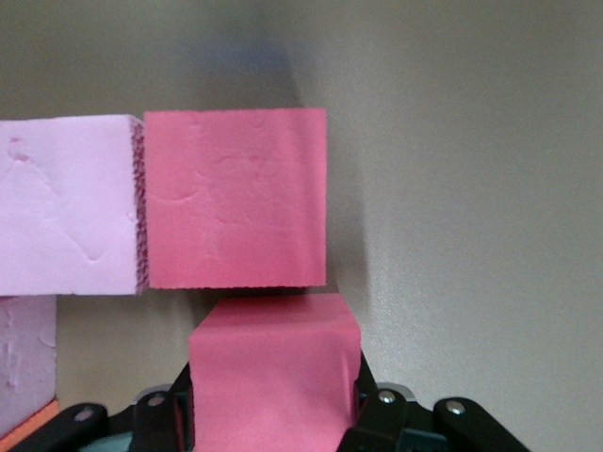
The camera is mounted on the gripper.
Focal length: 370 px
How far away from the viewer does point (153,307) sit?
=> 7.2 inches.
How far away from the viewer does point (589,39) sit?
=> 7.1 inches.
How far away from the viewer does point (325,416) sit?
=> 4.8 inches.
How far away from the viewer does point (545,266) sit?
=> 7.3 inches.
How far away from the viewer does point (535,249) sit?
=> 7.2 inches.
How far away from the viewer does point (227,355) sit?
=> 4.8 inches.
